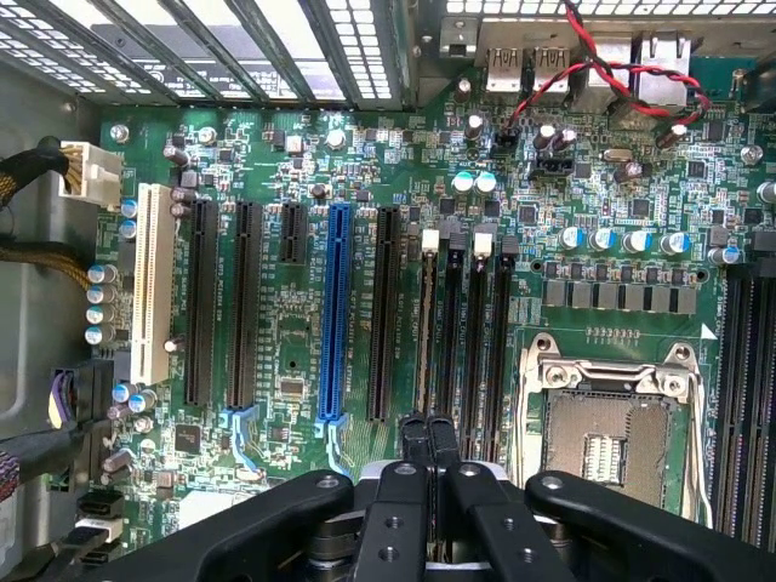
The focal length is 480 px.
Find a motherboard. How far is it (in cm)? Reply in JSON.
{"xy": [337, 273], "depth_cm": 20.2}
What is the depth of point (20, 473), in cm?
14.9
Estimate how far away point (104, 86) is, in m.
0.196
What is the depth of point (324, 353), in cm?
20.0
